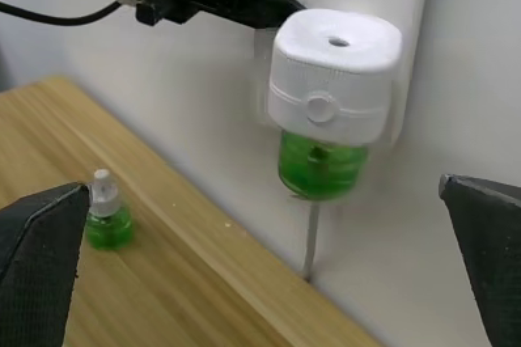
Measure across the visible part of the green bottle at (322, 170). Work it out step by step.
Real span ≈ 4.6 cm
Opposite edges: (280, 163), (358, 177)
Span in pixels = √((358 − 280)² + (177 − 163)²) = 79 px
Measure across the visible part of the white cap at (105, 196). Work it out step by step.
Real span ≈ 4.4 cm
Opposite edges: (105, 216), (107, 171)
Span in pixels = √((107 − 105)² + (216 − 171)²) = 45 px
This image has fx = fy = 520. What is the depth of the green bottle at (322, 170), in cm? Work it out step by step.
Depth = focal length × real span ÷ span in pixels = 520 × 4.6 ÷ 79 = 30.3 cm
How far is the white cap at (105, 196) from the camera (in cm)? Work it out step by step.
Depth = focal length × real span ÷ span in pixels = 520 × 4.4 ÷ 45 = 50.8 cm
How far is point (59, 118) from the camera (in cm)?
68.6
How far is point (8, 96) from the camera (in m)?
0.731
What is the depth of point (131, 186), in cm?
57.7
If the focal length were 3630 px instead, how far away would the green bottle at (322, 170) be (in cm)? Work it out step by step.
Depth = focal length × real span ÷ span in pixels = 3630 × 4.6 ÷ 79 = 211.4 cm
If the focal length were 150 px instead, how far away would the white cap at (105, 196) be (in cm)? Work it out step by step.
Depth = focal length × real span ÷ span in pixels = 150 × 4.4 ÷ 45 = 14.7 cm
